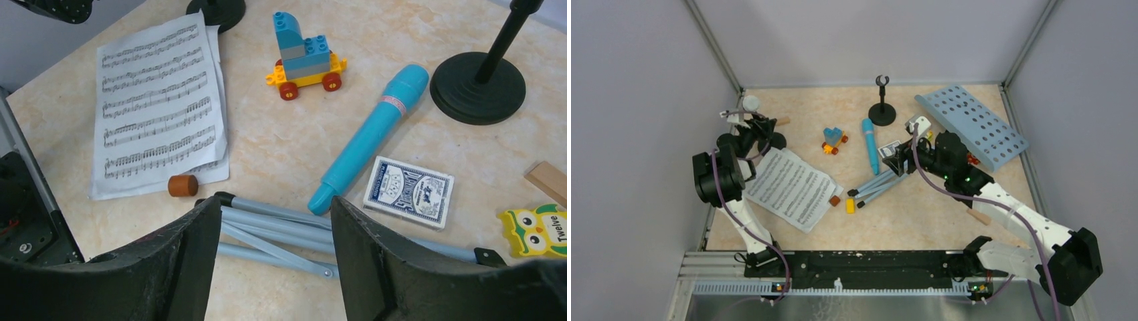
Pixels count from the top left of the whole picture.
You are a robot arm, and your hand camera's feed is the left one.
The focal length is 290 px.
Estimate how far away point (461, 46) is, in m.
0.426
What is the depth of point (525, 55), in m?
0.402
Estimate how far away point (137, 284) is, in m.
0.062
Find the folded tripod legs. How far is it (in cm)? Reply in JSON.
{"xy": [282, 230], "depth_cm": 30.6}
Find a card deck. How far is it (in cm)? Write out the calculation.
Pixel: (408, 190)
Opposite edges: (369, 181), (448, 204)
Size in the image = √((448 - 369)² + (204 - 181)²) = 82 px
Physical size ≈ 9.0 cm
Depth = focal length × physical size / size in the image = 290 × 9.0 / 82 = 31.8 cm
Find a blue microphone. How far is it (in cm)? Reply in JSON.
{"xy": [371, 137], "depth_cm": 35.4}
